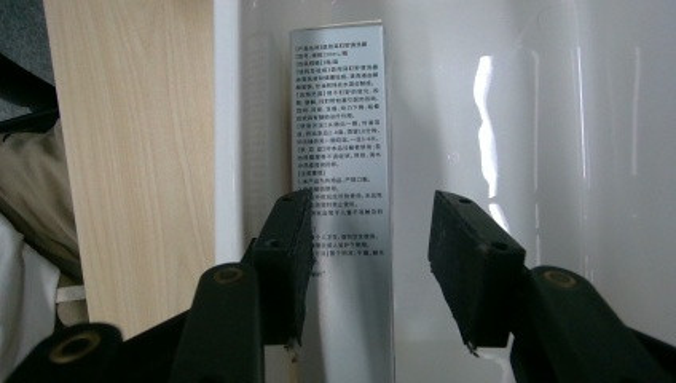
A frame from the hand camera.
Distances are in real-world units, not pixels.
distance the spot at (450, 340) and the spot at (85, 307) 12.2 inches
Give the depth of the spot at (85, 307) relative to the camera. 12.1 inches
So how far is the spot at (587, 114) from the spot at (479, 160)? 2.7 inches
From the spot at (171, 61), how far is the spot at (166, 98)? 1.0 inches
